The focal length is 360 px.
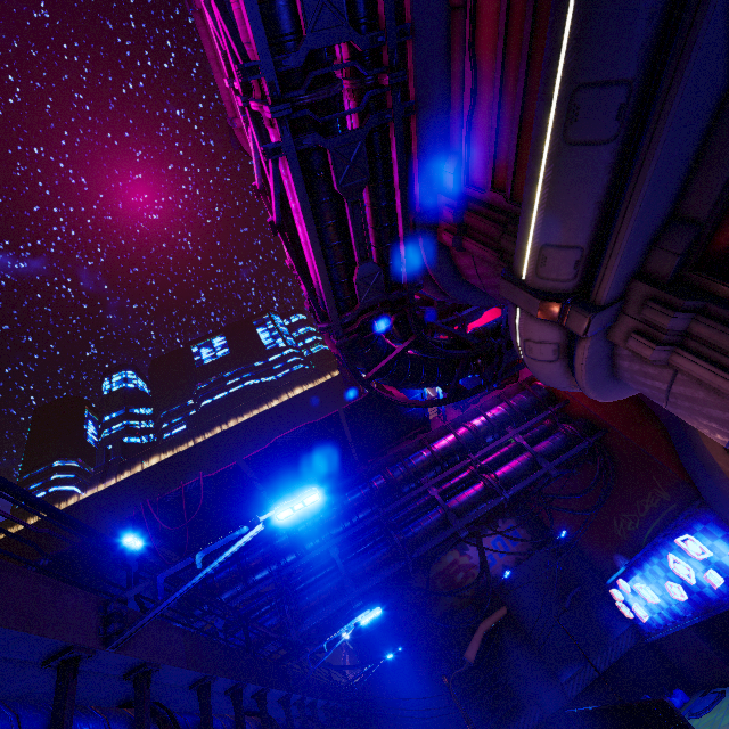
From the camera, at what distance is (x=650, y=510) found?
1705 cm

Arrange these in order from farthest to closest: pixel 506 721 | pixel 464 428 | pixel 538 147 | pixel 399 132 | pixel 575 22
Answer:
pixel 506 721 → pixel 464 428 → pixel 399 132 → pixel 538 147 → pixel 575 22

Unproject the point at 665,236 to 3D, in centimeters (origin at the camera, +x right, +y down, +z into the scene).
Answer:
(401, -171, 486)

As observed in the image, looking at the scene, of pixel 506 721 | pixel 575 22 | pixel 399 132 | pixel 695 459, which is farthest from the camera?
pixel 506 721

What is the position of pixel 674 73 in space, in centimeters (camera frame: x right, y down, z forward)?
(302, -283, 354)

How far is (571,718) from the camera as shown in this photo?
18359mm

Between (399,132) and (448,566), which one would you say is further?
(448,566)

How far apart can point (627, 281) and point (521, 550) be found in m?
27.0

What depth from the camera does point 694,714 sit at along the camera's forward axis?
680 inches

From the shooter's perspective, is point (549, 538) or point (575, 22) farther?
point (549, 538)

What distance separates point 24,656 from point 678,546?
21184 millimetres

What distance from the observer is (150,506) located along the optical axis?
1288cm

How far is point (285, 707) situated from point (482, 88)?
15.7m

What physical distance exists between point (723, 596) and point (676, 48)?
20181mm

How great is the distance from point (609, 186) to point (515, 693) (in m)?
27.0

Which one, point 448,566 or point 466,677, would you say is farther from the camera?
point 448,566

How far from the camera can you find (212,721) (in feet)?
21.2

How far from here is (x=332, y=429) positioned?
1559cm

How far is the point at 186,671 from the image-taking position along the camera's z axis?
6238 millimetres

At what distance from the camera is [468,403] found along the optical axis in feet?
62.6

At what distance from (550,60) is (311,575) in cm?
1765

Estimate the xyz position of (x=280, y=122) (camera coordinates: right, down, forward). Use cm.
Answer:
(-137, -396, 596)

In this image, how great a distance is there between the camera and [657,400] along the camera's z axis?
6625mm
